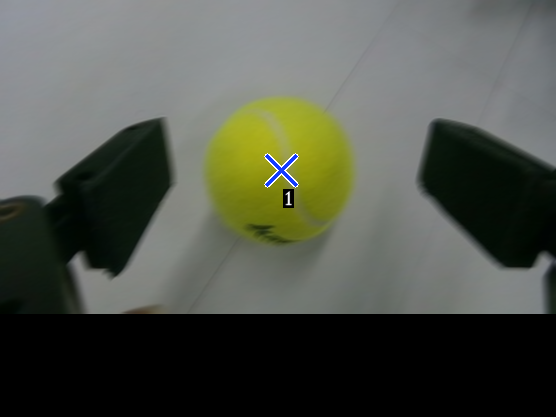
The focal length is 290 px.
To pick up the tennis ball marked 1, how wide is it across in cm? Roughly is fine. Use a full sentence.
The tennis ball marked 1 has a width of 6 cm.
